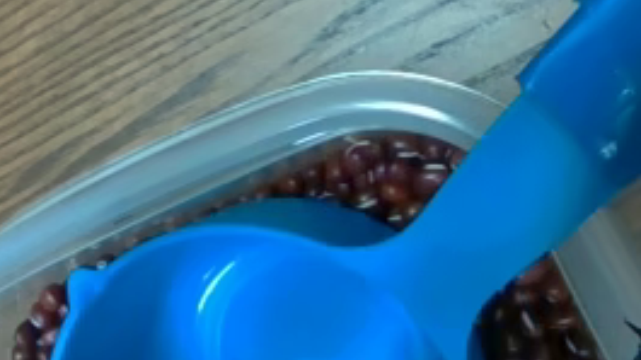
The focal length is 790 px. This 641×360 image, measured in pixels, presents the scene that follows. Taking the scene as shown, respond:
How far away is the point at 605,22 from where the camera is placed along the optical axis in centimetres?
11.9

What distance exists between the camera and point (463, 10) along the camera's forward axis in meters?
0.202

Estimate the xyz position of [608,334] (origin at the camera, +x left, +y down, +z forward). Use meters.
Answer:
(-0.047, 0.025, 0.139)

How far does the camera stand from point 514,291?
6.57 inches

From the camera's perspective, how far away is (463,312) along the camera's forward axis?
13.2cm

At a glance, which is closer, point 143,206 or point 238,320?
point 143,206

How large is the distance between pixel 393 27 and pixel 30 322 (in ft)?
0.393

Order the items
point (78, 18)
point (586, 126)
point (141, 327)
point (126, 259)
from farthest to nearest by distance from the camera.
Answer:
point (78, 18) → point (141, 327) → point (126, 259) → point (586, 126)

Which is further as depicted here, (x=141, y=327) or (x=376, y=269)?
(x=141, y=327)

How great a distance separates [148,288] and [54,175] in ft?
0.295

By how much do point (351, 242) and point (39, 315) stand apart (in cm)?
9.5

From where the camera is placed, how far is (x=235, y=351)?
0.629 feet

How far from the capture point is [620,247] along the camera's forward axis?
0.134 meters

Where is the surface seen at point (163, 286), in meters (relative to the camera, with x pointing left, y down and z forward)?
(0.034, 0.023, 0.169)

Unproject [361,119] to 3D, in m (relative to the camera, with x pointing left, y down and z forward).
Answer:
(-0.007, -0.011, 0.139)

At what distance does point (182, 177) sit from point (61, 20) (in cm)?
10.9

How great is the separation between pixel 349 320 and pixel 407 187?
35mm

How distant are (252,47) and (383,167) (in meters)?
0.066

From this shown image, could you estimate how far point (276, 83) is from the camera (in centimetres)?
21.6

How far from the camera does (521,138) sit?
0.125 m

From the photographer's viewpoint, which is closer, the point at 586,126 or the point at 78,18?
the point at 586,126

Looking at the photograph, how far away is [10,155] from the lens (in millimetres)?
240

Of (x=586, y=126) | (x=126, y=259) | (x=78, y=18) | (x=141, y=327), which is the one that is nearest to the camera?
(x=586, y=126)
